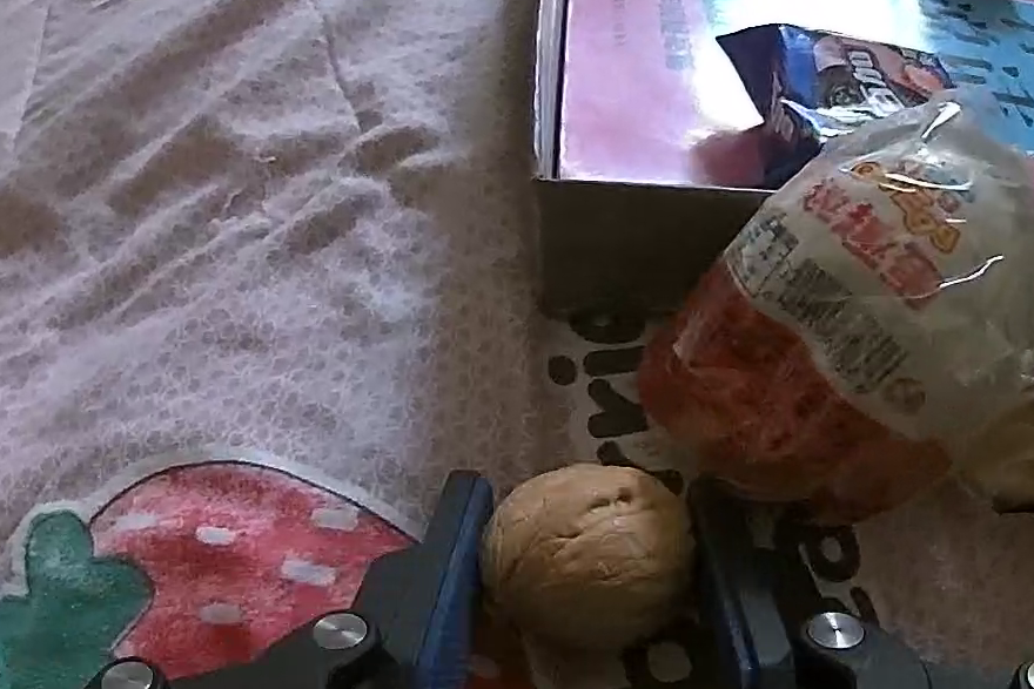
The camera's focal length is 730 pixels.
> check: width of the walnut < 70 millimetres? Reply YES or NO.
YES
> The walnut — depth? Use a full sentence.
The distance between the lens and the walnut is 95 millimetres.
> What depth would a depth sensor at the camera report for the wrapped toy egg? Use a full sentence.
By my estimate, the wrapped toy egg is 92 millimetres from the camera.
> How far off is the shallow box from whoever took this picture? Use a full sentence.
From where the picture was taken, the shallow box is about 138 millimetres away.
